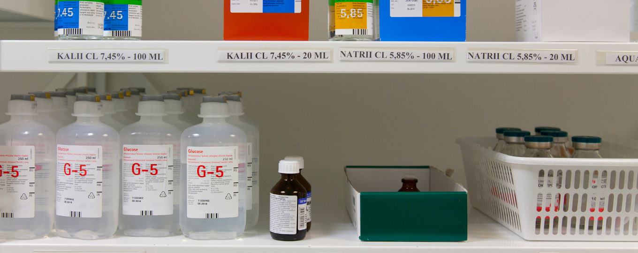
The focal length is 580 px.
[INFO] the label strip @ (108, 56) / the vial label @ (79, 182) larger: the label strip
[INFO] the vial label @ (79, 182) breadth: 4.8 centimeters
[INFO] real length of the green cardboard box @ (405, 206): 13.4 centimeters
[INFO] estimated width of the small glass vial @ (288, 204): 3.8 centimeters
[INFO] the small glass vial @ (288, 204) distance from lens: 62.3 centimeters
